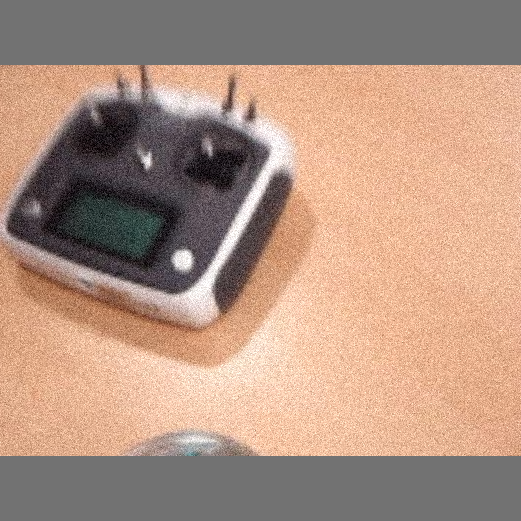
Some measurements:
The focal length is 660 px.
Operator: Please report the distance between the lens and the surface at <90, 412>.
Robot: 378mm
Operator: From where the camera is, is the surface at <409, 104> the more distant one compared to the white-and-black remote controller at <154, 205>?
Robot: yes
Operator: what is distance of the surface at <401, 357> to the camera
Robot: 377mm
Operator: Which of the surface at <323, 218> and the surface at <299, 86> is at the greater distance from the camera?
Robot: the surface at <299, 86>
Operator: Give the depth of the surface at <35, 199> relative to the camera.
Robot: 429mm
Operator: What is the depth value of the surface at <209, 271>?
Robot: 379mm
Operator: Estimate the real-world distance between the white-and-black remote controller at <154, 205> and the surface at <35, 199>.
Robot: 85mm
